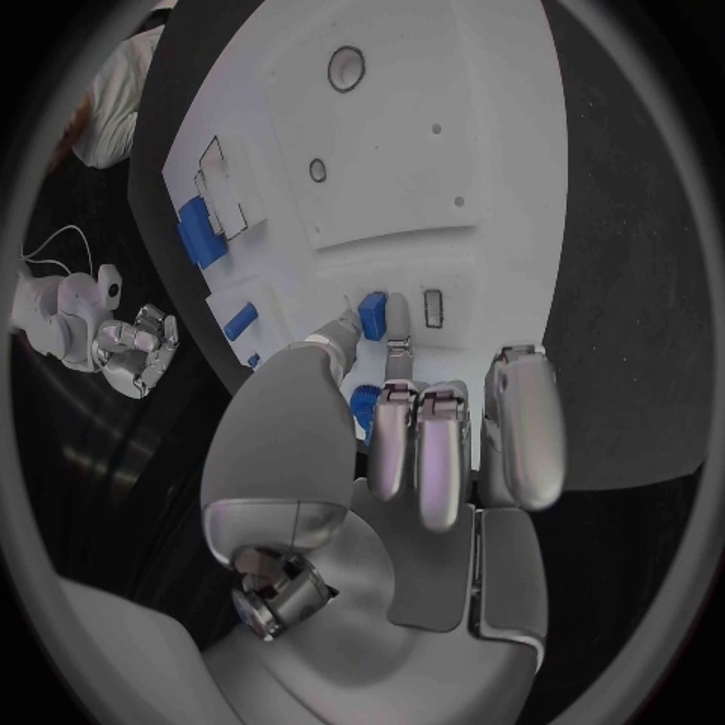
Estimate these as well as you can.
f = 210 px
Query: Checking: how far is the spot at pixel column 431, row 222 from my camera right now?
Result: 9.4 cm
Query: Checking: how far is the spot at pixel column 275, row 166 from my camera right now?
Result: 11.3 cm
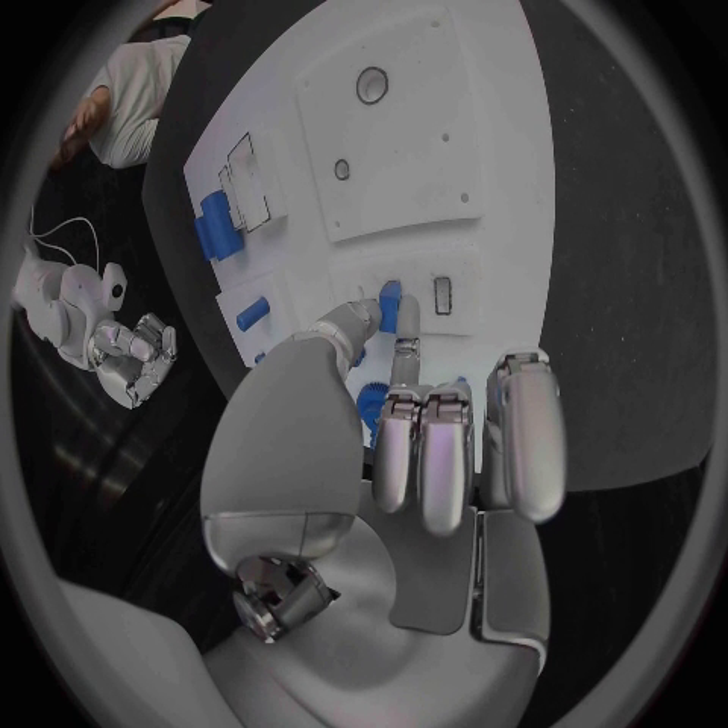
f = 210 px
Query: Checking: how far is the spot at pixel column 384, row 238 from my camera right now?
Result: 13.7 cm
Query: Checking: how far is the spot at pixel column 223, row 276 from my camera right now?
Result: 23.6 cm
